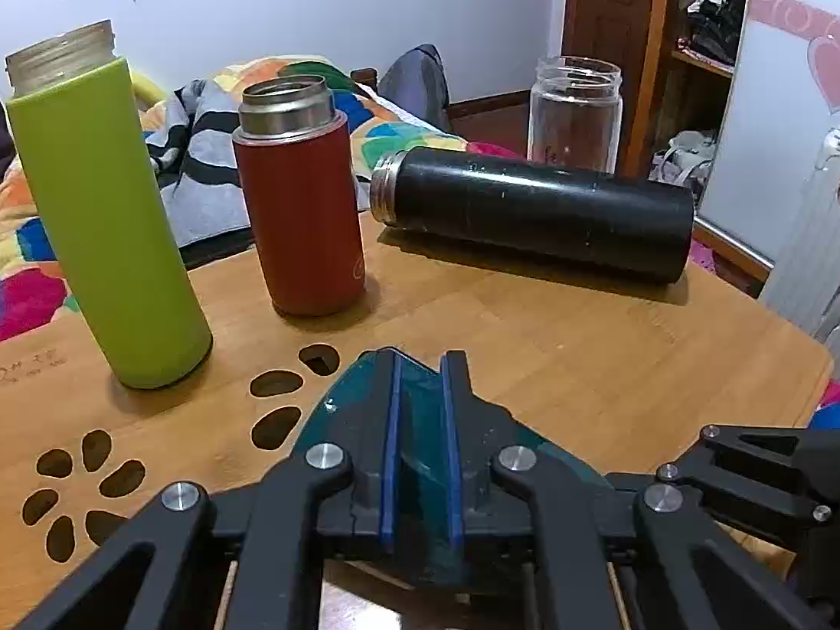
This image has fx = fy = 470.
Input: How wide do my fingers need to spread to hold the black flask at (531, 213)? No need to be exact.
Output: 57 mm
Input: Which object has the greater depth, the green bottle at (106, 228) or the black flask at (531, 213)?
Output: the black flask
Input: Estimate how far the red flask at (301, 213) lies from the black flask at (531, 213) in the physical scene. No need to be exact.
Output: 133 mm
